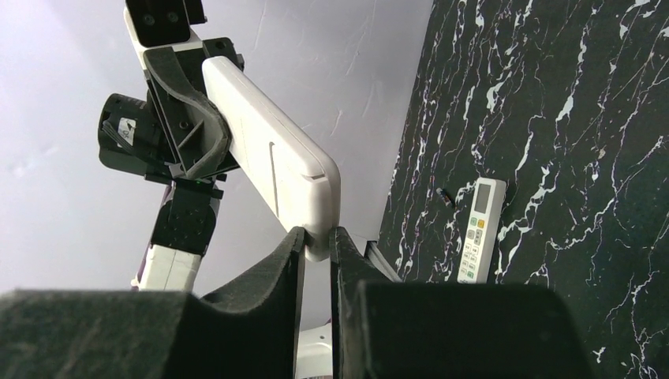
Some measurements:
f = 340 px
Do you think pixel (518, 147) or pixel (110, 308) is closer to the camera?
Pixel (110, 308).

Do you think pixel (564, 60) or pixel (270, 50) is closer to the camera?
Pixel (564, 60).

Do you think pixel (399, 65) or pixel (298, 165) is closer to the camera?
Pixel (298, 165).

